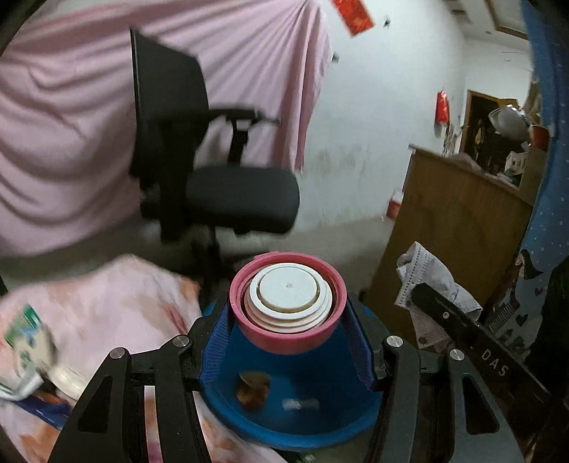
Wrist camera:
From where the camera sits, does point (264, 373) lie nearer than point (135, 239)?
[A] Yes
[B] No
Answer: [A] Yes
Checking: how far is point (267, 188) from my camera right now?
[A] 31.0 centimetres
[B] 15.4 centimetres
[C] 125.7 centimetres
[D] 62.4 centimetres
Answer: [D] 62.4 centimetres
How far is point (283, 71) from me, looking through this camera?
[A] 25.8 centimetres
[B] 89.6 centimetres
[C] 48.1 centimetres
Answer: [B] 89.6 centimetres
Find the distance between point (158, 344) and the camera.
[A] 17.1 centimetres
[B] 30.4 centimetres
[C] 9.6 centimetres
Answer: [A] 17.1 centimetres
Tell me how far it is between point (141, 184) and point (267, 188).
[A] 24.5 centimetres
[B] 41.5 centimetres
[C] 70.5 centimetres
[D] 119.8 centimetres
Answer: [B] 41.5 centimetres
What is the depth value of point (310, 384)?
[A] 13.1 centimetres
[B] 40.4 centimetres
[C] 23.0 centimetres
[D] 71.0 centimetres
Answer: [B] 40.4 centimetres
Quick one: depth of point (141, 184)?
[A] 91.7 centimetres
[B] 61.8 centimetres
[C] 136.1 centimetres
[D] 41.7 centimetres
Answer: [B] 61.8 centimetres
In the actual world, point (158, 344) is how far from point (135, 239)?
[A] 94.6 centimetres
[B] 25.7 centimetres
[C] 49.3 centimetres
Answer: [A] 94.6 centimetres
